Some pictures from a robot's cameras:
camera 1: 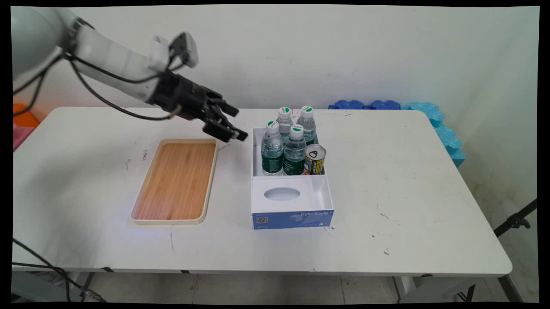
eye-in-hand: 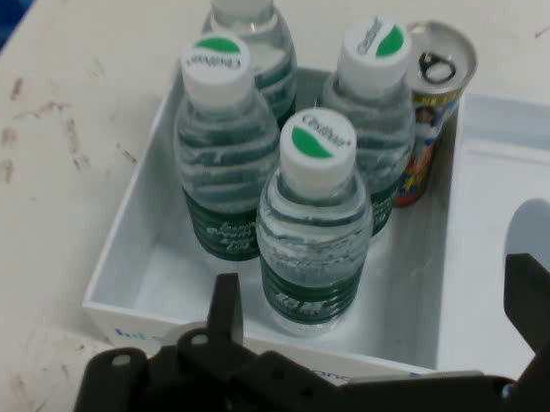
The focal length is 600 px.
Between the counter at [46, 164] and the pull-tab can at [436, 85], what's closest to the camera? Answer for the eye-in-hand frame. pull-tab can
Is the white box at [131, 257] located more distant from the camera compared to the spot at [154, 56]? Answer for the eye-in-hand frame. no
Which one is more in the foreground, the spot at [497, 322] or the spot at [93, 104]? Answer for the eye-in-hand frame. spot at [497, 322]
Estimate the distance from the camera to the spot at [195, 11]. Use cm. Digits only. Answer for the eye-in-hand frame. 54.3
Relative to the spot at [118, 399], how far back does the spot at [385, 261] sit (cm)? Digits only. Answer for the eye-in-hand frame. 30.2
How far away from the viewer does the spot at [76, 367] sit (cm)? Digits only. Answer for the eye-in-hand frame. 38.4
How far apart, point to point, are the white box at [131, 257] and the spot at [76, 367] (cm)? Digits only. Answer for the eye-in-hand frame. 8.1
